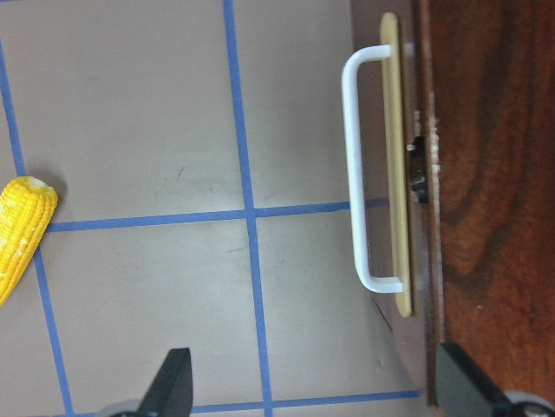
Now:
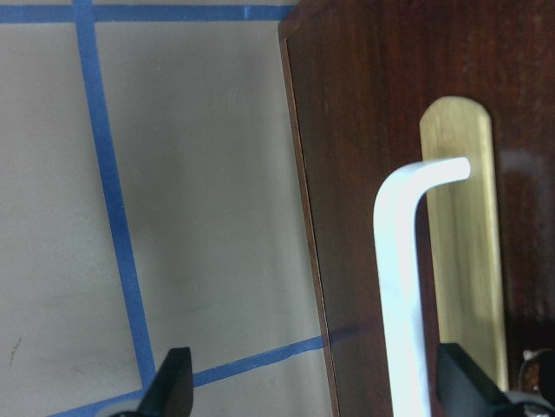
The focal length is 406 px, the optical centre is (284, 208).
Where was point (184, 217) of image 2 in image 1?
[277, 100]
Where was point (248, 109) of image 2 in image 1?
[326, 28]
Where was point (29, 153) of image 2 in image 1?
[194, 52]
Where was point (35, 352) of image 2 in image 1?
[188, 171]
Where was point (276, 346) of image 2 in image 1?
[331, 199]
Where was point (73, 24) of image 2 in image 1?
out of view
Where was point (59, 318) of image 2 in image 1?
[202, 153]
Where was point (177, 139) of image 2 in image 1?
[277, 47]
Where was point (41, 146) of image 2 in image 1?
[200, 48]
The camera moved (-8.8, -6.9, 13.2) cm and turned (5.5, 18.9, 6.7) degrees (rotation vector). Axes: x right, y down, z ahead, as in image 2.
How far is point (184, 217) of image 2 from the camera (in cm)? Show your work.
In image 1: (277, 100)
Lens distortion: small
With the camera's turn undone = (277, 100) rotated by (-5.5, -18.9, -6.7) degrees = (128, 145)
Parallax in y = 145 - 217 = -72 px
Pixels from centre = 145 - 208 = -63 px
Depth = (focal length × move down - pixels from centre × move ahead) / parallax = (406 × (-6.9) - (-63) × 13.2) / (-72) = (-2801.4 - (-831.6)) / (-72) = -1969.8 / (-72) = 27.4 cm
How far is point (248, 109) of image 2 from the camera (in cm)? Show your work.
In image 1: (326, 28)
Lens distortion: small
With the camera's turn undone = (326, 28) rotated by (-5.5, -18.9, -6.7) degrees = (172, 73)
Parallax in x = 172 - 248 = -76 px
Pixels from centre = 172 - 284 = -112 px
Depth = (focal length × move right - pixels from centre × move ahead) / parallax = (406 × (-8.8) - (-112) × 13.2) / (-76) = (-3572.8 - (-1478.4)) / (-76) = -2094.4 / (-76) = 27.6 cm
